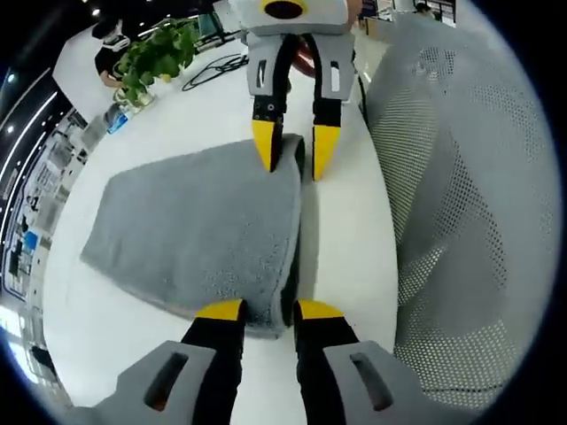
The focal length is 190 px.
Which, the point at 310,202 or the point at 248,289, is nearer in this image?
the point at 248,289

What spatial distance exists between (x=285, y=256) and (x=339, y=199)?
0.221ft

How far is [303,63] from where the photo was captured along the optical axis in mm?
145

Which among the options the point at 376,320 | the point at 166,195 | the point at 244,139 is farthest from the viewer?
the point at 244,139

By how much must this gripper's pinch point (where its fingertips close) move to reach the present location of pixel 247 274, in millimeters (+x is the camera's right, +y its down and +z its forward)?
(-18, -10, 0)

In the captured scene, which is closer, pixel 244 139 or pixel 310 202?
pixel 310 202

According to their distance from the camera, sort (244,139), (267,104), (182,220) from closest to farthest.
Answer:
(267,104) < (182,220) < (244,139)

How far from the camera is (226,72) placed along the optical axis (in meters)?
0.424

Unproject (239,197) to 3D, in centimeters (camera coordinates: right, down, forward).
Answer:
(-3.3, -1.6, 16.1)

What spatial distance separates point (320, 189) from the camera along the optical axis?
16.1 centimetres

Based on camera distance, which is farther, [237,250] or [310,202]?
[310,202]

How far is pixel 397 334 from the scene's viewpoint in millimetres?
97

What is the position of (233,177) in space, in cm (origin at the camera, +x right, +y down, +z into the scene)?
(-4.3, -3.7, 17.5)

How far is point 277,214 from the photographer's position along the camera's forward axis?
0.473 feet

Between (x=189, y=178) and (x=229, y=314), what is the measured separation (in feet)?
0.519

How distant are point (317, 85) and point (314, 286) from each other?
0.505 ft

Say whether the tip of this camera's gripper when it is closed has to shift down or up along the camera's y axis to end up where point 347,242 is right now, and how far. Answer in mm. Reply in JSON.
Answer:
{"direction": "up", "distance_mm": 31}

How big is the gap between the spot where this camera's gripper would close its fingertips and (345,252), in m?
0.057

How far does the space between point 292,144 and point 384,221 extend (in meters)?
0.109

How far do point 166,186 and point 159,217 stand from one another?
0.141 feet

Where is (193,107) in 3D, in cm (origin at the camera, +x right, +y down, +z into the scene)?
(-18.4, -23.5, 33.1)

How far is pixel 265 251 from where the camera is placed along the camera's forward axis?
5.16 inches

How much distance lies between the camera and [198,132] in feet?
0.861

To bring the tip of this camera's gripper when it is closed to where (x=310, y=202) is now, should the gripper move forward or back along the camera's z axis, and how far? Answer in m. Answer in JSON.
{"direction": "forward", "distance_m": 0.033}

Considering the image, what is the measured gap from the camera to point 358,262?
0.410ft

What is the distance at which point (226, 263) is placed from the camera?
132 millimetres

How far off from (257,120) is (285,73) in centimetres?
5.5
